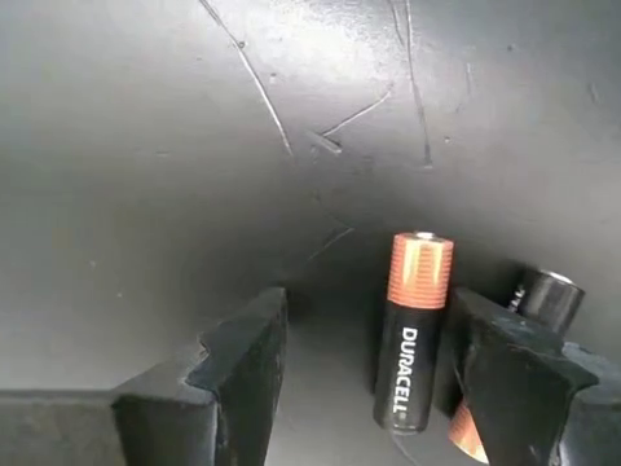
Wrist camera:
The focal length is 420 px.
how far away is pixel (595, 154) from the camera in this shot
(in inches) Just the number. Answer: 4.2
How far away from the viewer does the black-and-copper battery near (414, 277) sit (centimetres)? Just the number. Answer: 10.3
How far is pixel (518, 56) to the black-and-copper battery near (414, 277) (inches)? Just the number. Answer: 2.4
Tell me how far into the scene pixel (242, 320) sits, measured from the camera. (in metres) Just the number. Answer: 0.085
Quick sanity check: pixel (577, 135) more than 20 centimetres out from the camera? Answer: No.
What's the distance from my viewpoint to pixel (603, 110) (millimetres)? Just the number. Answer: 104
